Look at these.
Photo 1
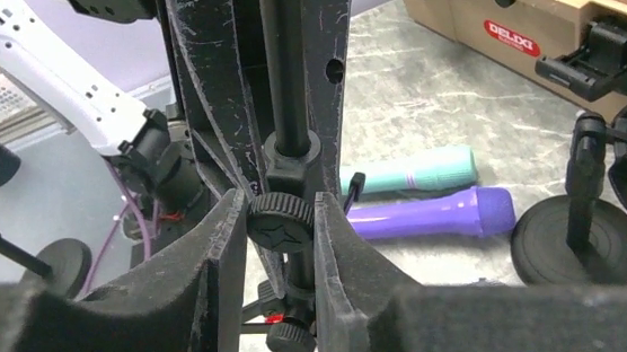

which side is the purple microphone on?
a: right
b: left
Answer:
a
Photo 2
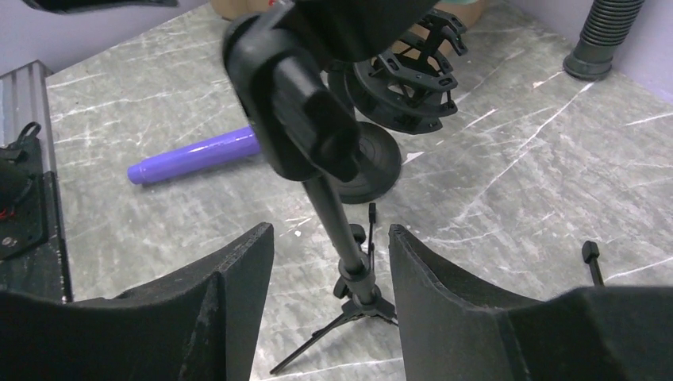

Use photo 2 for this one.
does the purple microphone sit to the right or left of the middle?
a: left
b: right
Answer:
a
